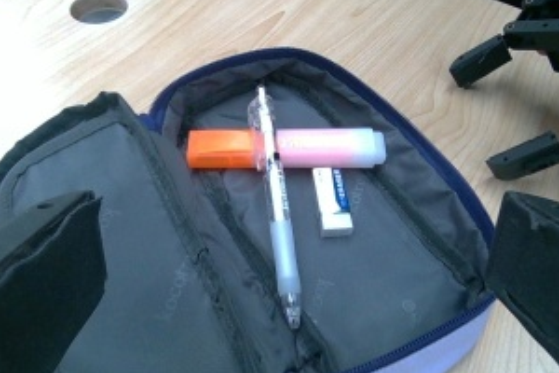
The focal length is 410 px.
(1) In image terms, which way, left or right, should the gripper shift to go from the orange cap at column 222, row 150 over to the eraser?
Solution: right
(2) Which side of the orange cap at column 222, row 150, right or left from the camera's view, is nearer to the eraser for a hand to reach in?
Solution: right
